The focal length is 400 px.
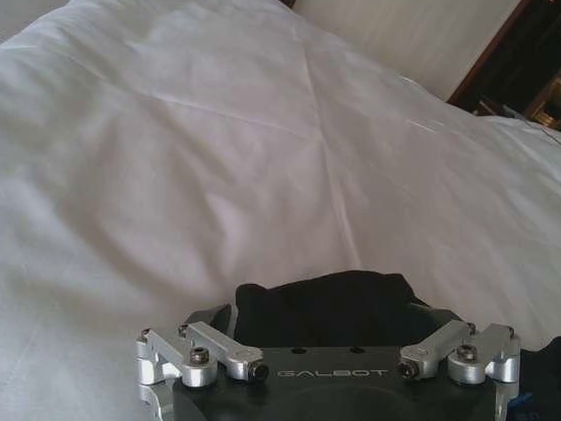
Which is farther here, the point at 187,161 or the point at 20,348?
the point at 187,161

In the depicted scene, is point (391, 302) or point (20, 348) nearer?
point (20, 348)

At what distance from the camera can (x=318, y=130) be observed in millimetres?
444

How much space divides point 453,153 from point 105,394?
26.16 inches

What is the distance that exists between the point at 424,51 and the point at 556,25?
92.1 centimetres

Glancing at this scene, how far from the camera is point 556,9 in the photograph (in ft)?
9.170

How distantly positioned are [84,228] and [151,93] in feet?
0.670

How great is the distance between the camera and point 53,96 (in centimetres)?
30.0

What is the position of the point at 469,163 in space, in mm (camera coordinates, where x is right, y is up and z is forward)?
(329, 83, 685)

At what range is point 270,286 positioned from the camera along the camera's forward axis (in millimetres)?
233

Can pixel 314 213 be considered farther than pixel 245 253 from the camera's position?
Yes

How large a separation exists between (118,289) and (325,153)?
268 millimetres

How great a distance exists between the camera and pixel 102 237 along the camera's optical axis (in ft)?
0.693

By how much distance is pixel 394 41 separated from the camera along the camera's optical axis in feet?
10.036

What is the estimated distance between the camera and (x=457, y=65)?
319.4 cm

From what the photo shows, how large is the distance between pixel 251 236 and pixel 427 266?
16.9 cm

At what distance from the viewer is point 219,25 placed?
0.619 metres

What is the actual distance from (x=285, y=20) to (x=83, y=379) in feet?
2.870

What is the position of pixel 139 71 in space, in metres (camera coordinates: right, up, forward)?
(-0.138, 0.137, 0.403)

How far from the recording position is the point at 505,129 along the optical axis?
1.339 metres

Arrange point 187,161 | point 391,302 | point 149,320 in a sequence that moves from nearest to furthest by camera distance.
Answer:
point 149,320
point 391,302
point 187,161

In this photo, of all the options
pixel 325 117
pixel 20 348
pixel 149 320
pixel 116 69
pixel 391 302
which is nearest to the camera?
pixel 20 348

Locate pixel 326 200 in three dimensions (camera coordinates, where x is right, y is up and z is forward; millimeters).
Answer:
(39, 8, 337)
